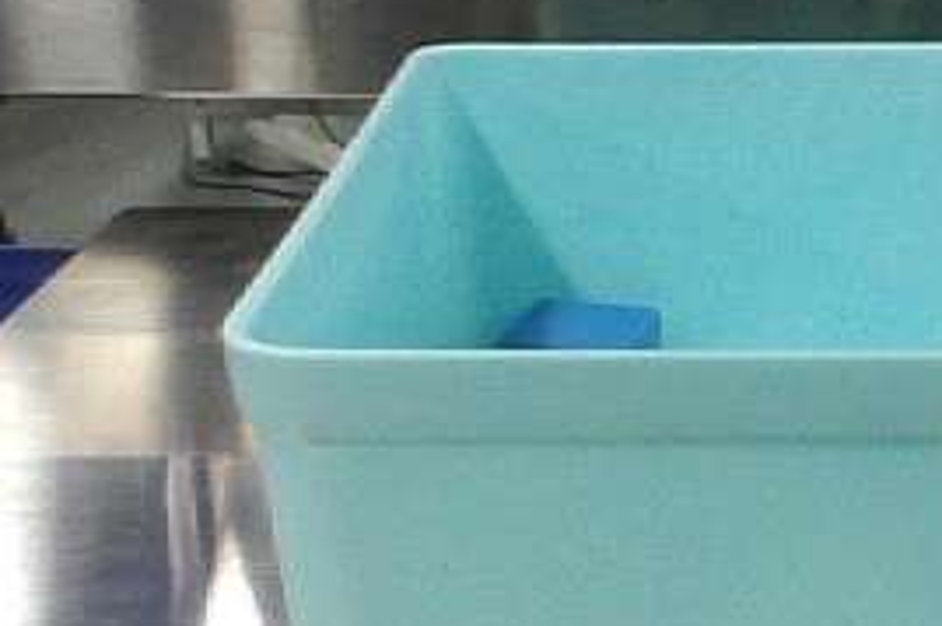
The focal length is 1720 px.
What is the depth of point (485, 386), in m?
0.25
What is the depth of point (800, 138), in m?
0.47
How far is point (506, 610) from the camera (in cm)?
27.1
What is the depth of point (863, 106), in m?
0.47
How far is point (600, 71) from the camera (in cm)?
46.9
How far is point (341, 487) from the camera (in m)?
0.26
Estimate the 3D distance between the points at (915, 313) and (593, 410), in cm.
24.9
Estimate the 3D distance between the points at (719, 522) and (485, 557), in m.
0.04
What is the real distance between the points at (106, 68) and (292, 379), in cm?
46.1
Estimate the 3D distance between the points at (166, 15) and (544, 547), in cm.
46.2
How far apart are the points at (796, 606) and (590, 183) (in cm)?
23.5
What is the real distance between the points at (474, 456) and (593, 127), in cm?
23.6
